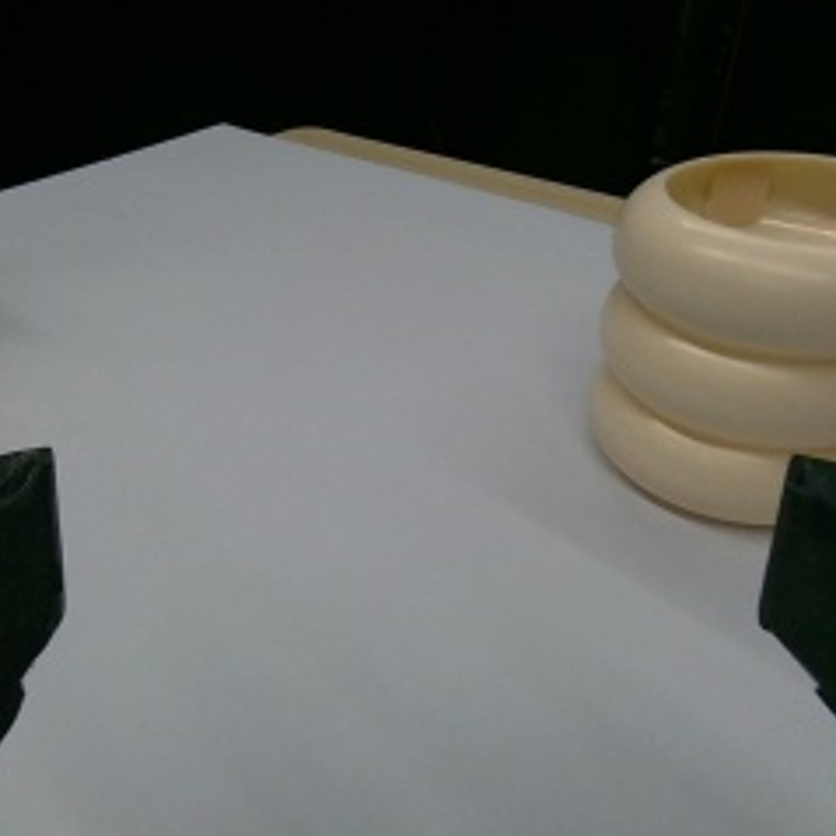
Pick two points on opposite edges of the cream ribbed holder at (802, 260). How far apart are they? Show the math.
True size ≈ 12.9 cm
Edges: (751, 522), (821, 155)
Size in the image = √((821 - 751)² + (522 - 155)²) = 374 px
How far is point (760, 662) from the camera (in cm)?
20.8
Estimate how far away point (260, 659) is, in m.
0.222
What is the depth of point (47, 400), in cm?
34.7
